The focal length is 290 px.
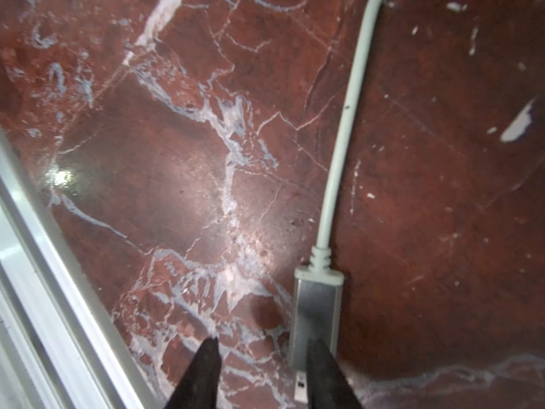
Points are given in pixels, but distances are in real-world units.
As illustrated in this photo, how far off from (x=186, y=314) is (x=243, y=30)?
0.386 feet

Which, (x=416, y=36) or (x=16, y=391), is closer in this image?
(x=416, y=36)

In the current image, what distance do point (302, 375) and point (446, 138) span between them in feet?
0.323

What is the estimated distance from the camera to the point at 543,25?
0.091m

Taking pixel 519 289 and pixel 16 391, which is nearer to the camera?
pixel 519 289

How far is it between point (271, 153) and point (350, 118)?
0.032 m

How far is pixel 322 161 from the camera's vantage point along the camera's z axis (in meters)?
0.111

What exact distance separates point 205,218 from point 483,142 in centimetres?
10.6

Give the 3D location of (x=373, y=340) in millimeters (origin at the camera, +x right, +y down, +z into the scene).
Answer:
(37, 47, 112)

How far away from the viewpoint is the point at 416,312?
10.7 centimetres

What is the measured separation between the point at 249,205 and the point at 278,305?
0.131 ft

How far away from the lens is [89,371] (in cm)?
14.9

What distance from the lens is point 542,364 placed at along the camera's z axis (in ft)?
0.326

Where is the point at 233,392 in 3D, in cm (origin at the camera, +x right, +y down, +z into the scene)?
(-1.7, 7.5, 12.8)

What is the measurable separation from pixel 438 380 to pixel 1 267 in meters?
0.225

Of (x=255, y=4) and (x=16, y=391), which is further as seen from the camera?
(x=16, y=391)

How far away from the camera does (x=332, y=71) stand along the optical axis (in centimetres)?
10.7

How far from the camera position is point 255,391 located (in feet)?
0.411

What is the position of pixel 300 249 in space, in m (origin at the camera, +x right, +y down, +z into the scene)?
(0.011, 0.017, 0.116)

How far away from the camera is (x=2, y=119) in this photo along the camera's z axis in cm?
15.3

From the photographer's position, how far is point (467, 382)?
0.105 metres
